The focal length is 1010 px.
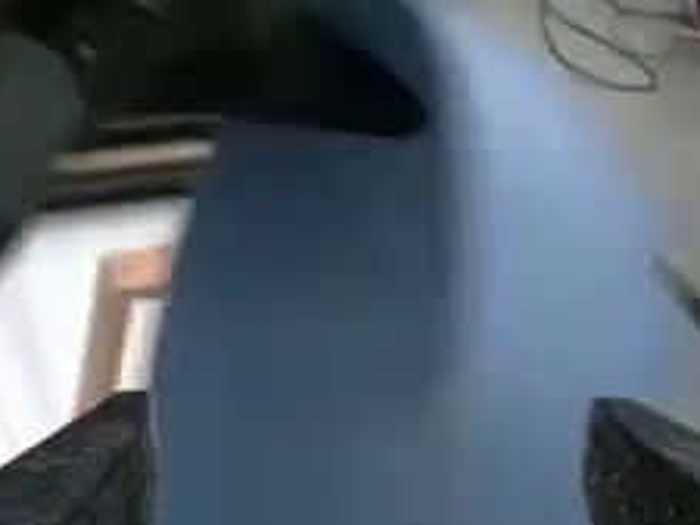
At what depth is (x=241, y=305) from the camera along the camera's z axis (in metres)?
0.27

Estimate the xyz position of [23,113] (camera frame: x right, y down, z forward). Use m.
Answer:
(-0.052, -0.024, 0.158)

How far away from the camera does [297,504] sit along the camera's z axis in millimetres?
239

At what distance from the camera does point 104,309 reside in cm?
40.2

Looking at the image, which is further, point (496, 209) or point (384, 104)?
point (384, 104)

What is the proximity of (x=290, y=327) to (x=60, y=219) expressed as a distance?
0.44 m

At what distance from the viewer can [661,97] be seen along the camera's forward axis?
3.00 metres

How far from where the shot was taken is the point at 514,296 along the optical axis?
16.7cm

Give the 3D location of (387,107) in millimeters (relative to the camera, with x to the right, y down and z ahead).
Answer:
(8, -36, 234)

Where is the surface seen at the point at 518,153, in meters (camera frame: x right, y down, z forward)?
(0.029, -0.019, 0.179)

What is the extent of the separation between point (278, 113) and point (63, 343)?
1.289 feet

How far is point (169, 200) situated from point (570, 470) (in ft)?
1.84

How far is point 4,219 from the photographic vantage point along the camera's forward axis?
154mm

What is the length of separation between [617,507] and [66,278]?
1.838ft

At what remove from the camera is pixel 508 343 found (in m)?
0.16

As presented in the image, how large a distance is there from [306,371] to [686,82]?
309.0cm

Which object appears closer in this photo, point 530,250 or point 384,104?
point 530,250

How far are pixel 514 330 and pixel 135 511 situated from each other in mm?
86

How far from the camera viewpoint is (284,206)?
263mm

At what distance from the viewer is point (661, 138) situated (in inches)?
111.31
